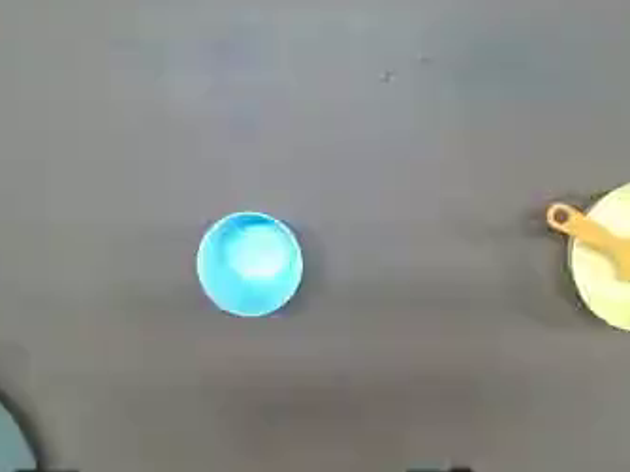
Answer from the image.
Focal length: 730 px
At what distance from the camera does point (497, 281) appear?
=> Roughly 61.1 centimeters from the viewpoint.
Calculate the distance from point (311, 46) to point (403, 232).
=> Just about 16.8 centimeters.
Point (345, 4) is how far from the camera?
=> I'd estimate 58.4 centimeters.
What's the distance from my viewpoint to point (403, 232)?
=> I'd estimate 60.5 centimeters.
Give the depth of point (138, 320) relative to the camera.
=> 61.2 centimeters from the camera.
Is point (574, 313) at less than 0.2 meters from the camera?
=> no
